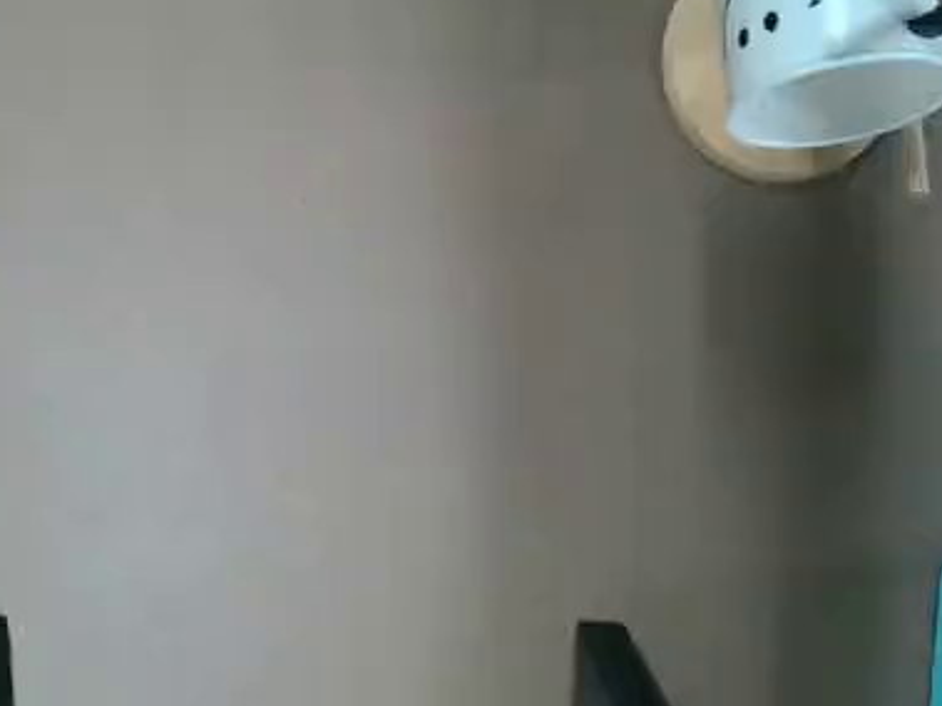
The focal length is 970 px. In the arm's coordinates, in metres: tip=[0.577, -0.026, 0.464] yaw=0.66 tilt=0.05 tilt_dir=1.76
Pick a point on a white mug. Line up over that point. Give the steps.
White mug: pixel (833, 60)
Where the gripper would land: (333, 342)
Error right in the image ≈ 0.206 m
Error up in the image ≈ 0.135 m
Image right, in the arm's axes = (cos(yaw), sin(yaw)) = (cos(0.66), sin(0.66)) = (0.790, 0.613)
Image up, in the arm's axes = (-sin(yaw), cos(yaw)) = (-0.613, 0.790)
Move = error right · image right + error up · image up = 0.206 · (0.790, 0.613) + 0.135 · (-0.613, 0.790) = (0.080, 0.233) m
Goal = tip + move = (0.577, -0.026) + (0.080, 0.233) = (0.657, 0.207) m
Distance to move = √(0.080² + 0.233²) = 0.246 m
Already lined up (within 0.02 m)? 0.246 ≥ 0.02, so no
